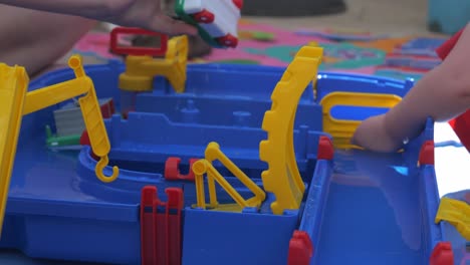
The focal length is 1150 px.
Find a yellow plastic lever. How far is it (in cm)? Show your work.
Position in the image: (283, 131)
Endpoints: (275, 212), (303, 47)
Apparent size = √((303 - 275)² + (212 - 47)²) = 167 px
Physical size ≈ 19.0 cm
Depth = focal length × physical size / apparent size = 1150 × 19.0 / 167 = 130.8 cm
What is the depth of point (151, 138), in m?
1.53
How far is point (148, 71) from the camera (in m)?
1.69
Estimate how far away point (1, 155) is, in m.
1.18
